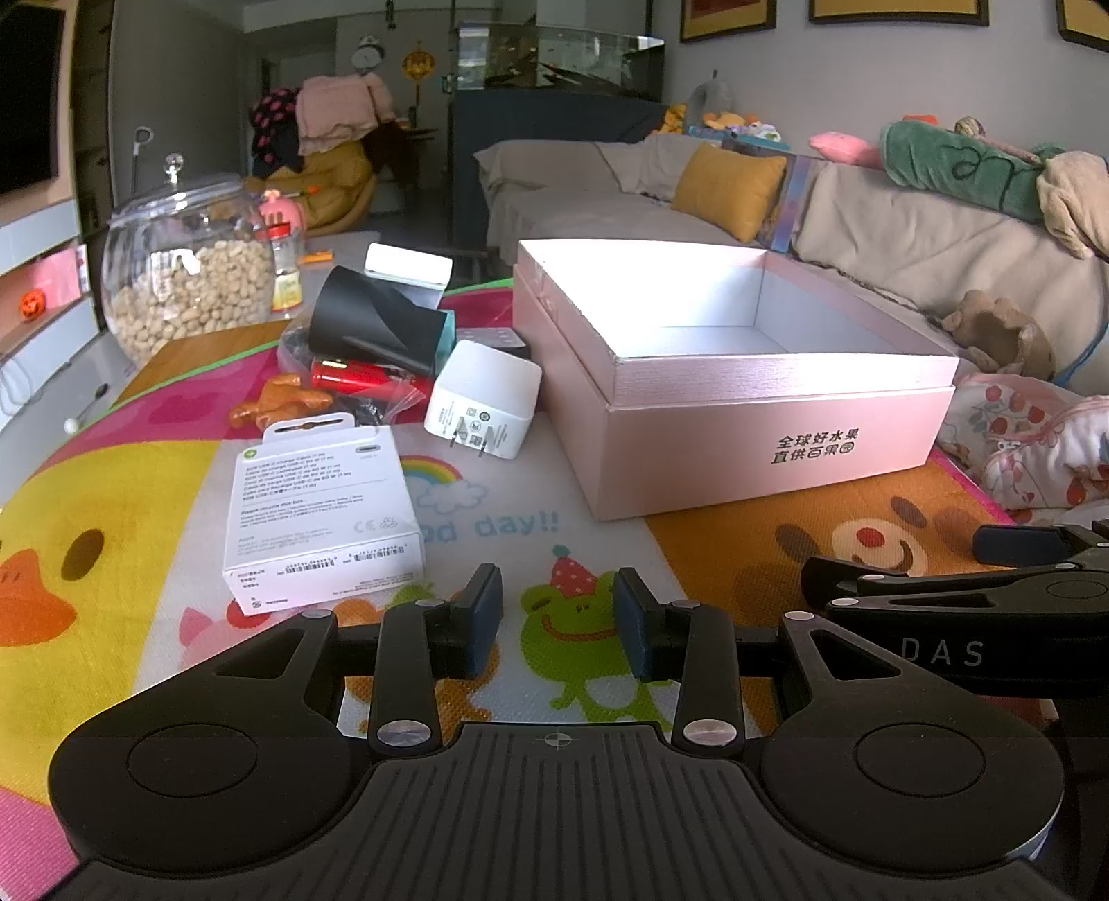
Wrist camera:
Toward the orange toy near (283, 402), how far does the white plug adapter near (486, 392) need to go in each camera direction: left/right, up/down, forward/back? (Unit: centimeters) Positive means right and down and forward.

-9.7, +0.3, -0.8

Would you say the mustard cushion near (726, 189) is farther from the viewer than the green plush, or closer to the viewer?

farther

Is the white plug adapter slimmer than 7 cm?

yep

